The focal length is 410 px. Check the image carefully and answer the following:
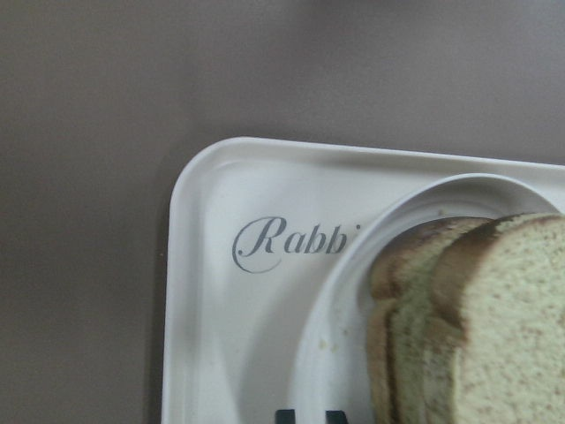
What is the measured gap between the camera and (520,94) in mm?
249

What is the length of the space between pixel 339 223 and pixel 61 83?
0.467 ft

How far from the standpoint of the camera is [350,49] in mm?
218

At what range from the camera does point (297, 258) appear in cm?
20.2

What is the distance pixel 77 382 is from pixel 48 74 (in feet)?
0.433

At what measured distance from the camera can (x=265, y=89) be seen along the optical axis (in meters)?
0.203

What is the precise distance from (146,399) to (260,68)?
0.535ft

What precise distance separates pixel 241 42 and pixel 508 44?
0.165m

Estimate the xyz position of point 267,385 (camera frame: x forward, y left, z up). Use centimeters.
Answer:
(19.5, 0.7, -8.1)

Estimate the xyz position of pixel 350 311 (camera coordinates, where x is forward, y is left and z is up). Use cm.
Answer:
(18.5, -3.1, -4.4)

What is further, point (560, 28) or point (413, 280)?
point (560, 28)

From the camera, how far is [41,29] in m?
0.176

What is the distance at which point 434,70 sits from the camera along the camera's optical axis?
23.2 centimetres

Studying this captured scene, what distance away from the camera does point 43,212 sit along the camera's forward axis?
6.81 inches

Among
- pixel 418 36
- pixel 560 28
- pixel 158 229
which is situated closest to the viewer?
pixel 158 229

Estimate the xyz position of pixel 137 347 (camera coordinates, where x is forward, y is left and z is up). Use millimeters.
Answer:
(181, 64, -59)

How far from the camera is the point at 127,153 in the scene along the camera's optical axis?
0.184 meters

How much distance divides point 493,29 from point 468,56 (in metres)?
0.027

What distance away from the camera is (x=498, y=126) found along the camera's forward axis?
0.243 meters

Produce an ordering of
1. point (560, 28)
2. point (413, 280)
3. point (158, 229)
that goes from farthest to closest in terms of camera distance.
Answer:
point (560, 28)
point (158, 229)
point (413, 280)

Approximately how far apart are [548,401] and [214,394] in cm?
13.5

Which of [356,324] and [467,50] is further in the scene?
[467,50]
